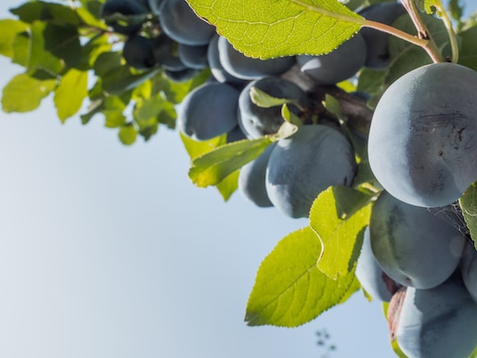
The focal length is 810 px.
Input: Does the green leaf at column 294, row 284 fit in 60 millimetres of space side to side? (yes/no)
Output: Yes
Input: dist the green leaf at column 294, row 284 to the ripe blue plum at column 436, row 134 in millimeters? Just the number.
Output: 109
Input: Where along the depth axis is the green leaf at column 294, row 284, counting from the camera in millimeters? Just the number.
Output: 305
